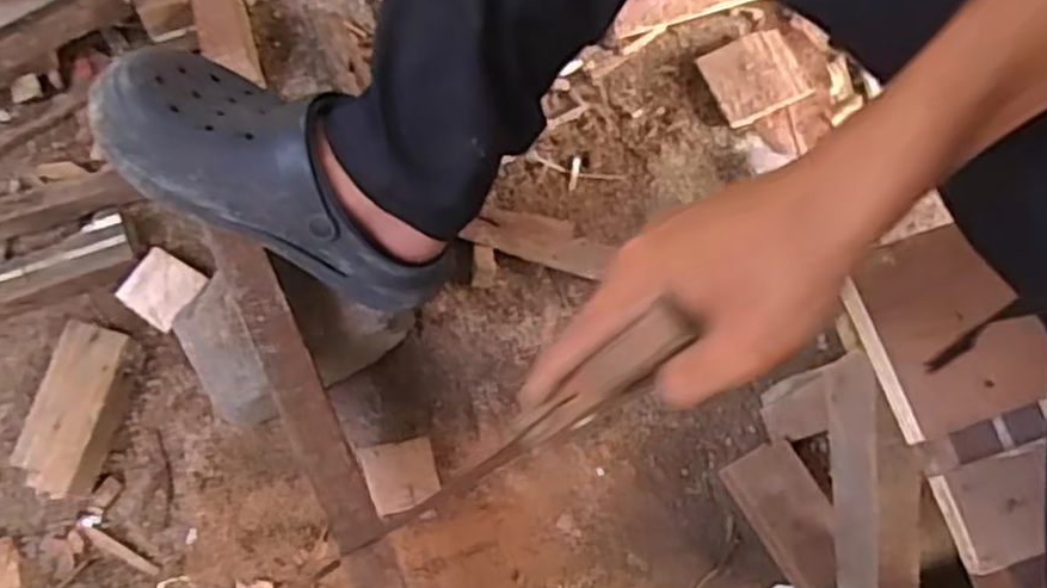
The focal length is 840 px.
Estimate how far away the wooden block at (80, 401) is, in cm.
70.8
